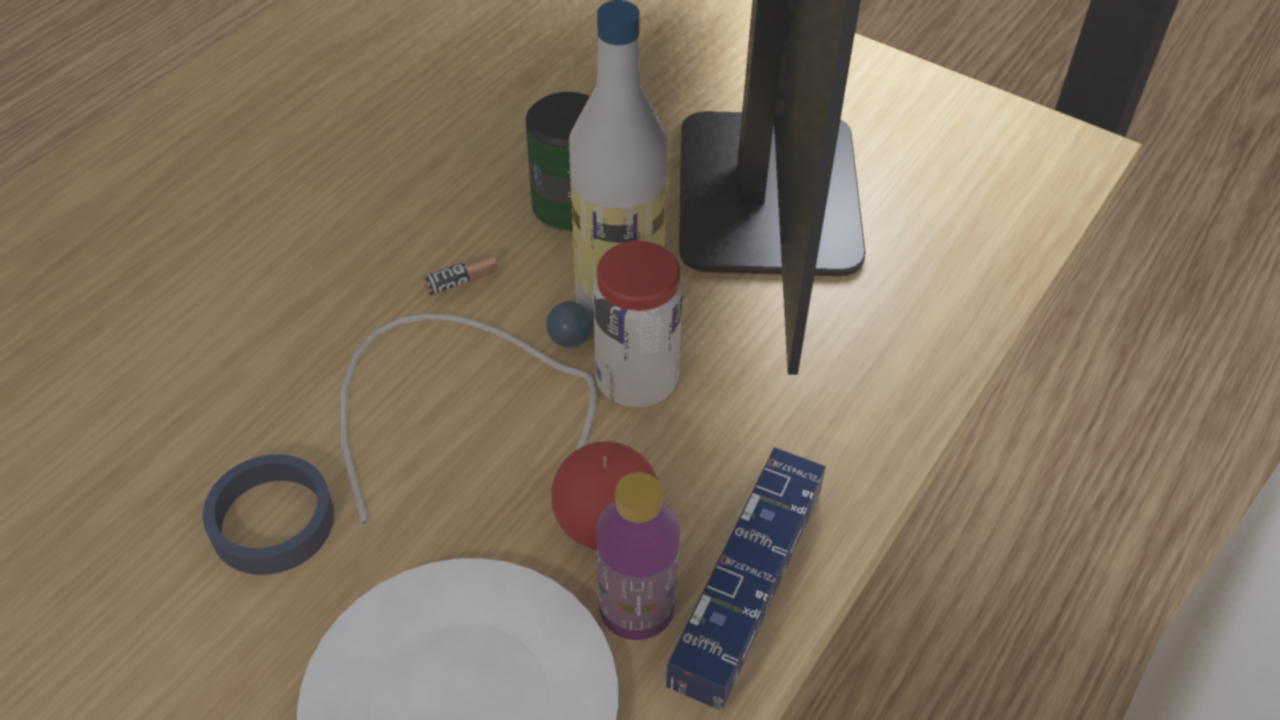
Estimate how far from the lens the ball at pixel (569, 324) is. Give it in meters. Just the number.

1.053

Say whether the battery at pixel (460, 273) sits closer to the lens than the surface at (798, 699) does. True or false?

True.

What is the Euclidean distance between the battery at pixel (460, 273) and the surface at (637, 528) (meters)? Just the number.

0.385

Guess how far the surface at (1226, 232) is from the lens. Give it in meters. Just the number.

2.277

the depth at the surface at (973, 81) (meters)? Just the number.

1.325

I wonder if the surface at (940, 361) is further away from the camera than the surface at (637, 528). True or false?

True.

